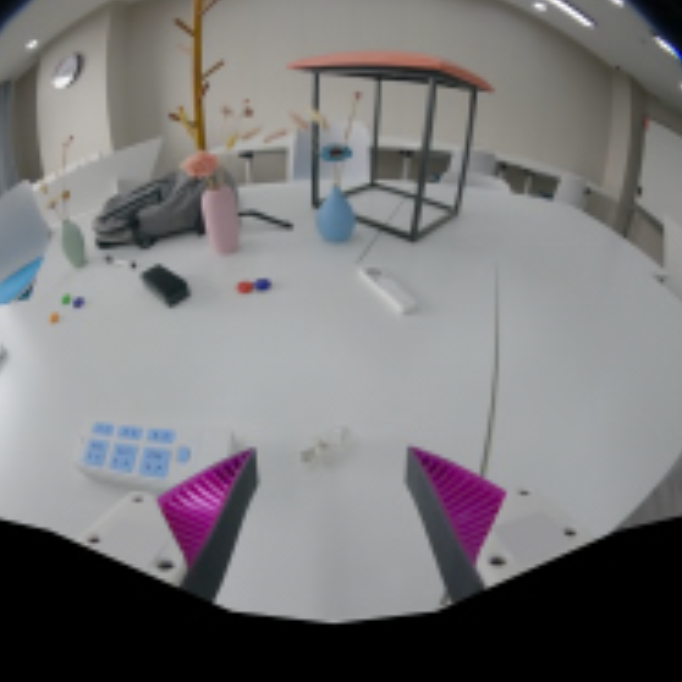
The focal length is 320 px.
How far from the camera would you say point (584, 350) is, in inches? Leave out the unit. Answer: 21.1
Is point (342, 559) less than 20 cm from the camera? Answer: nope
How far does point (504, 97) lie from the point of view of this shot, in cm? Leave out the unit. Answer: 226.2
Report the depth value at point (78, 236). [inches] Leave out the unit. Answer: 27.0
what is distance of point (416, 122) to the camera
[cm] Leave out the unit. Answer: 251.6
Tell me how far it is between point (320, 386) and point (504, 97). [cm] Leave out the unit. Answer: 363.2
